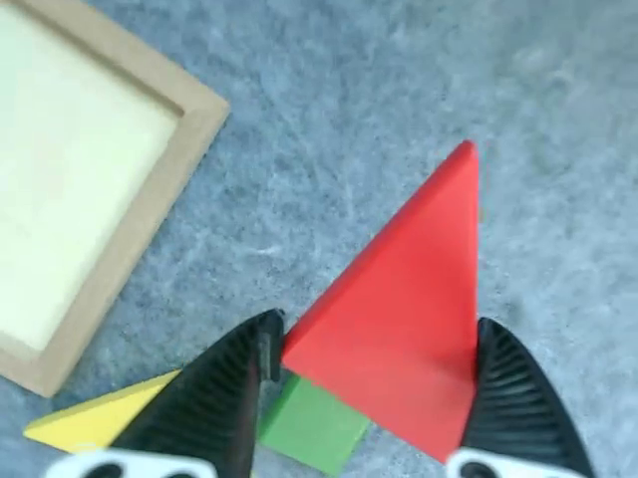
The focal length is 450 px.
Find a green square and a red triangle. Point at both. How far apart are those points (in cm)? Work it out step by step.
Green square: pixel (314, 423), depth ≈ 17.1 cm
Red triangle: pixel (404, 318), depth ≈ 10.5 cm
Difference in the image plane ≈ 5.7 cm
Depth difference = 17.1 − 10.5 = 6.6 cm
Total distance = √(difference in the image plane² + depth difference²) = √(5.7² + 6.6²) = 8.7 cm
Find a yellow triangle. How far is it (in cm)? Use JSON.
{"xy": [95, 417], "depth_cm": 16.3}
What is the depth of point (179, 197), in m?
0.16
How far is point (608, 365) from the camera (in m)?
0.19
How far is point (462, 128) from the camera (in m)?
0.16
